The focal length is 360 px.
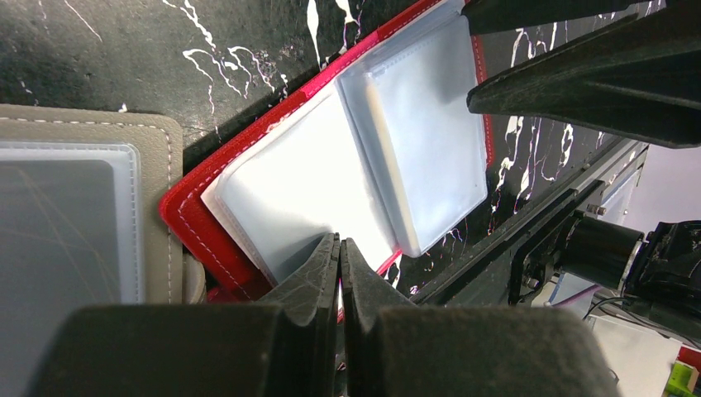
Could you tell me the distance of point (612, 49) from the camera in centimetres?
10.3

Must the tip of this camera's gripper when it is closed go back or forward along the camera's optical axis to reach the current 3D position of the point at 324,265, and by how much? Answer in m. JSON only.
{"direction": "back", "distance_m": 0.042}

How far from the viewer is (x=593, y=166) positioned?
1.285 feet

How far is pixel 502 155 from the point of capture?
0.781ft

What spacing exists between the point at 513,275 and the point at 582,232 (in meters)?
0.092

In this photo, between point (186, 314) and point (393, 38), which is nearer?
point (186, 314)

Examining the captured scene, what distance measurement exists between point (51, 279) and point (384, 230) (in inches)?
4.75

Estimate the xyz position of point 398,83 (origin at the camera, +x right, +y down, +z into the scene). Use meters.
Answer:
(0.020, -0.044, 0.133)

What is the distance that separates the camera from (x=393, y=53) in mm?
131

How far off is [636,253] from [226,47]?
37.0 centimetres

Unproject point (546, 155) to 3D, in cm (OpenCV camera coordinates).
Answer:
(16.5, -3.8, 29.0)

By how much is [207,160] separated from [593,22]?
1.019 feet

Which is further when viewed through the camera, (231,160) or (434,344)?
(231,160)

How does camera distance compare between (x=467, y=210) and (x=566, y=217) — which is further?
(x=566, y=217)

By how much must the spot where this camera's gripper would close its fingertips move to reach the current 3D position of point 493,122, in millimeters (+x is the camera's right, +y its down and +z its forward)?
(94, -66, 68)

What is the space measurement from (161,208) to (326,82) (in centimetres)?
6.8

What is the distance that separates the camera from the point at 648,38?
97 mm

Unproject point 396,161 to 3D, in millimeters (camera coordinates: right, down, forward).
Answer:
(21, -16, 144)

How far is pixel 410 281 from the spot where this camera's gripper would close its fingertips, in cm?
7.7

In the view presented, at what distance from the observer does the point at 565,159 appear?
1.060 ft

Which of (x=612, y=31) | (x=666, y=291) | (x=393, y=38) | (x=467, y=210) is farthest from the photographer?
(x=666, y=291)

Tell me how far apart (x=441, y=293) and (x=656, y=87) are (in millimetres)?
170

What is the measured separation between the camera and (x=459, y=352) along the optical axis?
3.1 centimetres

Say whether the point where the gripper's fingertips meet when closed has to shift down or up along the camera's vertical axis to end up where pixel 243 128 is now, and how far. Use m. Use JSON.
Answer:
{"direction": "up", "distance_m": 0.041}

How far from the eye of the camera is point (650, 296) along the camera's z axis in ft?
0.965

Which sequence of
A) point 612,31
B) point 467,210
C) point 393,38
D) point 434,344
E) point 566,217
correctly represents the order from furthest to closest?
point 566,217, point 467,210, point 393,38, point 612,31, point 434,344

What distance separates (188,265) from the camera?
0.108 m
